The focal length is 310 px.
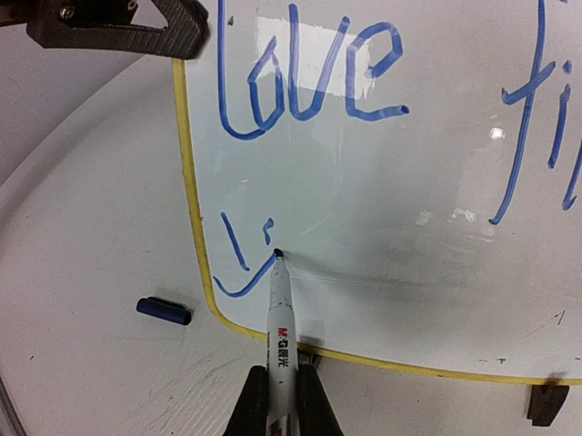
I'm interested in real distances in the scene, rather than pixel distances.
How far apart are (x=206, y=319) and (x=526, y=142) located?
0.682 feet

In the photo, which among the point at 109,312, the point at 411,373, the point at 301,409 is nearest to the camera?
the point at 301,409

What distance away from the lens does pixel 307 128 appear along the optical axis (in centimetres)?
10.9

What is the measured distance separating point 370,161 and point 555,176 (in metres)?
0.072

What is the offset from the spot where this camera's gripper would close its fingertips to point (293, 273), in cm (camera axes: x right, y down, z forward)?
(0.2, -2.6, 5.0)

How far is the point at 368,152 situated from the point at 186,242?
181mm

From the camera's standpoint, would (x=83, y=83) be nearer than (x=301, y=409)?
No

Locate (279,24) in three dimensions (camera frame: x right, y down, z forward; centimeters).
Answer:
(-0.2, -6.7, 9.4)

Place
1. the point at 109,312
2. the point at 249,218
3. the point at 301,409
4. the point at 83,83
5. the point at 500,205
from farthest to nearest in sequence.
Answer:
the point at 83,83 → the point at 109,312 → the point at 249,218 → the point at 500,205 → the point at 301,409

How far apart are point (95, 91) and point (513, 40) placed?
58.9 cm

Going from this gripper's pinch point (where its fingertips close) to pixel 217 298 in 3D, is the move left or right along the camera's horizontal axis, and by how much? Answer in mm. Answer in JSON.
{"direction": "left", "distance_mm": 40}

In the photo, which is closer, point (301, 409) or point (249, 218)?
point (301, 409)

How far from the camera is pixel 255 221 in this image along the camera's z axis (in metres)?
0.137

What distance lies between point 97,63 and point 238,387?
545 mm

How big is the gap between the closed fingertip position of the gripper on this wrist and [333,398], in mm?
96

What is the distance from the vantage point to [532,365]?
0.123 m

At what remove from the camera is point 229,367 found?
0.612 feet

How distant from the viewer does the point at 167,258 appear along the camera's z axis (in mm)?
239

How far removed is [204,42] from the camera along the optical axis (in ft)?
0.344

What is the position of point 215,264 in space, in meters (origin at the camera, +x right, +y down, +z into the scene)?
(-0.036, 0.023, 0.158)

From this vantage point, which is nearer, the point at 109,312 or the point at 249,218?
the point at 249,218

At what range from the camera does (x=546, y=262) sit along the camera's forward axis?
99mm

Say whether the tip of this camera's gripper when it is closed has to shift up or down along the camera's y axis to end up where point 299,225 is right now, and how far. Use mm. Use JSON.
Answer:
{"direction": "up", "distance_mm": 49}

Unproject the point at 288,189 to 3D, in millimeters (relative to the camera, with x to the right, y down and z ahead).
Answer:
(2, -12, 124)

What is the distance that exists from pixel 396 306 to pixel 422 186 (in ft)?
0.195

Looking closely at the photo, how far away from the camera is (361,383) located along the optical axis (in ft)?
0.554

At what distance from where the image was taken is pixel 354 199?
116 millimetres
